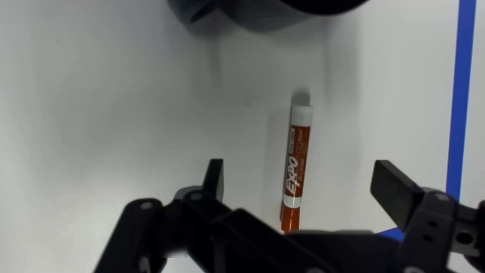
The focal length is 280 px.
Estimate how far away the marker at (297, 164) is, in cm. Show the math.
True size ≈ 1.8 cm
Opposite edges: (285, 163), (305, 165)
Apparent size = √((305 - 285)² + (165 - 163)²) = 20 px
Distance = focal length · true size / apparent size = 280 · 1.8 / 20 = 25.2 cm
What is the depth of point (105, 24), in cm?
18.8
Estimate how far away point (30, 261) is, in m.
0.207
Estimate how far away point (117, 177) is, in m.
0.212
